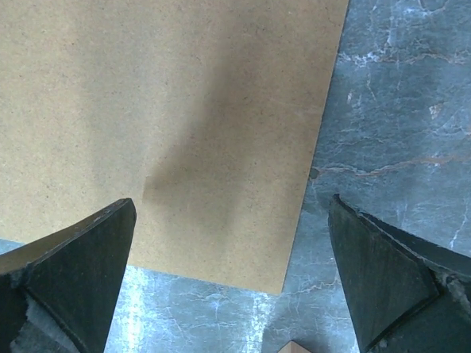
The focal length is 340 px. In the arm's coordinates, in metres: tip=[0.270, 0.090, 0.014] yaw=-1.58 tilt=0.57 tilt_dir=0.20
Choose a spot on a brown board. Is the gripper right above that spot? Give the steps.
Brown board: at (98, 90)
Where the gripper would land: (233, 198)
Gap right in the image ≈ -0.058 m
Gap up in the image ≈ 0.048 m
Image right, in the arm's axes = (cos(yaw), sin(yaw)) = (cos(-1.58), sin(-1.58)) = (-0.009, -1.000)
Image up, in the arm's axes = (-sin(yaw), cos(yaw)) = (1.000, -0.009)
Move = gap right × image right + gap up × image up = -0.058 × (-0.009, -1.000) + 0.048 × (1.000, -0.009) = (0.049, 0.058) m
Target = tip + move = (0.270, 0.090) + (0.049, 0.058) = (0.319, 0.148) m
Distance to move = √(0.049² + 0.058²) = 0.076 m
Lined up (within 0.02 m)? 0.076 ≥ 0.02, so no
